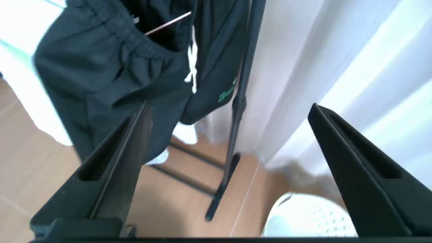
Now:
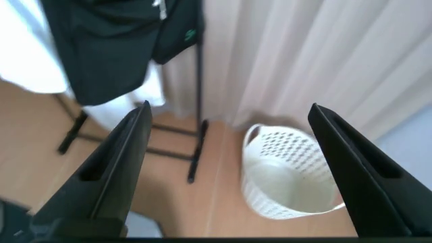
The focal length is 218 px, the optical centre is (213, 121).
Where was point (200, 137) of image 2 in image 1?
[228, 172]
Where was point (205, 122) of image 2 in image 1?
[236, 156]
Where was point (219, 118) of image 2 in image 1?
[252, 153]
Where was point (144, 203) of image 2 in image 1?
[159, 231]
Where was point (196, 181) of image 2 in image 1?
[214, 220]
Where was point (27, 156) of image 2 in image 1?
[67, 157]
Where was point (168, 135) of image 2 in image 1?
[196, 162]
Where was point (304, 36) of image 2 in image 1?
[369, 114]
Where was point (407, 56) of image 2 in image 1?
out of view
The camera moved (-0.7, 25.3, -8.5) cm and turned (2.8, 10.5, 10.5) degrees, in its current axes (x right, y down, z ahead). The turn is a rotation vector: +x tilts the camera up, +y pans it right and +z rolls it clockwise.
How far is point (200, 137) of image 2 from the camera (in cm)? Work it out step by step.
Match in image 1: (228, 172)
Lens distortion: small
With the camera's turn undone = (228, 172) rotated by (-2.8, -10.5, -10.5) degrees = (198, 183)
Shift in y = 183 - 137 = 46 px
Pixels from centre = 183 - 121 = 62 px
Depth = (focal length · move down - pixels from centre · move ahead) / shift = (218 · 25.3 - 62 · (-8.5)) / 46 = (5515.4 - (-527)) / 46 = 6042.4 / 46 = 131.4 cm
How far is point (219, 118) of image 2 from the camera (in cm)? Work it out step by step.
Match in image 1: (252, 153)
Lens distortion: small
With the camera's turn undone = (252, 153) rotated by (-2.8, -10.5, -10.5) degrees = (218, 159)
Shift in y = 159 - 118 = 41 px
Pixels from centre = 159 - 121 = 38 px
Depth = (focal length · move down - pixels from centre · move ahead) / shift = (218 · 25.3 - 38 · (-8.5)) / 41 = (5515.4 - (-323)) / 41 = 5838.4 / 41 = 142.4 cm
